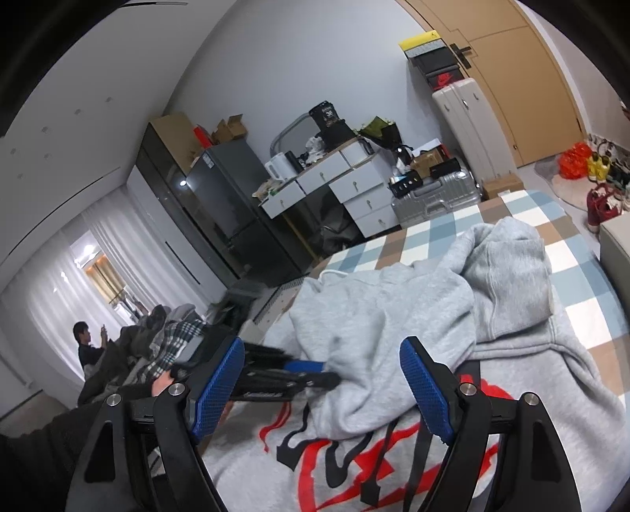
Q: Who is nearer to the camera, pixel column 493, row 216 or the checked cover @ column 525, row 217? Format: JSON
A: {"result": "checked cover @ column 525, row 217"}
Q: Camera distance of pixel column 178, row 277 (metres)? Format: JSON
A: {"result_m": 2.93}
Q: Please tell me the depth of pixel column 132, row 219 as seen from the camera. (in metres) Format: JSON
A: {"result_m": 2.46}
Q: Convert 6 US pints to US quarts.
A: 3 quarts
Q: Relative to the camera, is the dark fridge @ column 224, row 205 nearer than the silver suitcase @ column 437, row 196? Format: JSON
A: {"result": false}
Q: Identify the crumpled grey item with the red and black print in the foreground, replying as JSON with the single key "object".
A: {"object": "hoodie"}
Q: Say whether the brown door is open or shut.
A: Shut
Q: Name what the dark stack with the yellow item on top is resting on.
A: An upright pale suitcase
